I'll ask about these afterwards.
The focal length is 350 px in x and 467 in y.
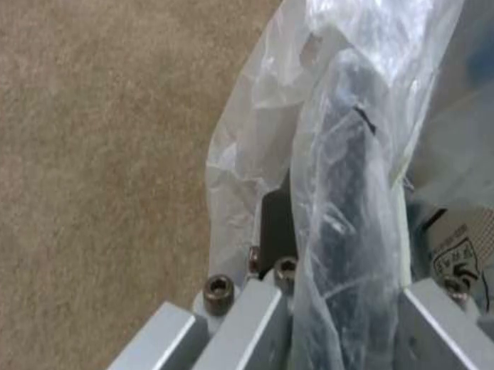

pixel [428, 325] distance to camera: 7.5 centimeters
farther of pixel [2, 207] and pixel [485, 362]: Pixel [2, 207]
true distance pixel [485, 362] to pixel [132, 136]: 38.5 centimeters
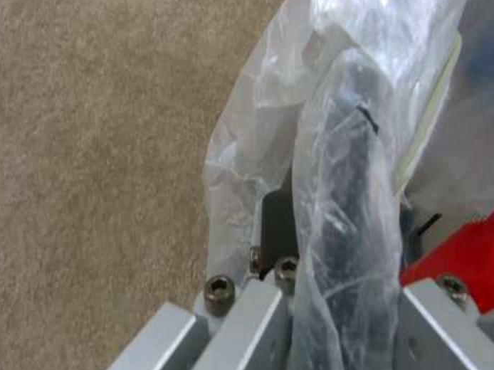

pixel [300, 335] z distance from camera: 9.1 centimeters
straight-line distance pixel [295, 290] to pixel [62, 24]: 37.4 centimeters
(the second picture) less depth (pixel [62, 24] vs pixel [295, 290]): Pixel [295, 290]
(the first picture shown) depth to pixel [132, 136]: 40.1 centimeters
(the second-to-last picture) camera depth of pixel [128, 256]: 36.4 centimeters
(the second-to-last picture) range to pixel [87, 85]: 41.0 centimeters
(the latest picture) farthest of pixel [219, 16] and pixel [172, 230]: Pixel [219, 16]
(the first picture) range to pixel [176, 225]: 38.1 centimeters
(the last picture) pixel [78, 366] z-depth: 29.7 centimeters
